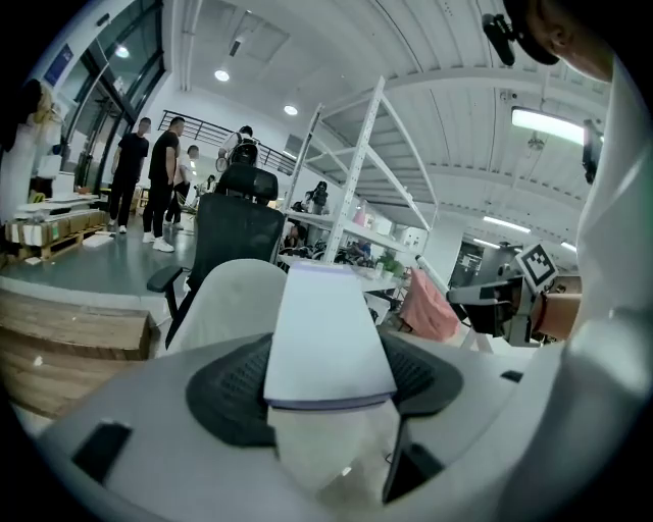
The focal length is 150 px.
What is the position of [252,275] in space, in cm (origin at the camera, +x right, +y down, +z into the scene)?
(-22.1, 4.7, 42.1)

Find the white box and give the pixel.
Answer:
(327, 331)

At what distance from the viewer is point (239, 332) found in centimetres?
40.2

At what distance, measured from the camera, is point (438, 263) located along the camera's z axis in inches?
182.83

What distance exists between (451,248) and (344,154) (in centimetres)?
543.4

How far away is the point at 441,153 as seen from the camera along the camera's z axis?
6.404 ft

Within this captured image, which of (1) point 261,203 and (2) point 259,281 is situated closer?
(2) point 259,281

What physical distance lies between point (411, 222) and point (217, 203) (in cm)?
209.2

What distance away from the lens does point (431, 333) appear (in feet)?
3.972

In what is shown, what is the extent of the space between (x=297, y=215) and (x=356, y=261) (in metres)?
1.422

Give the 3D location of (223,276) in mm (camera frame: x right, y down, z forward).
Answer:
(-279, 46, 363)

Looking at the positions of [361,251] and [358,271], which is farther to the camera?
[361,251]

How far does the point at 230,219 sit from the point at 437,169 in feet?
11.213

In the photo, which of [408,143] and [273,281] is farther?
[408,143]

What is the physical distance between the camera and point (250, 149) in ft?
4.498

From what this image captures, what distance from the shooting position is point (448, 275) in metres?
4.392

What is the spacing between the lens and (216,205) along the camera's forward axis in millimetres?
713

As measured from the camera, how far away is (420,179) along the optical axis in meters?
1.441
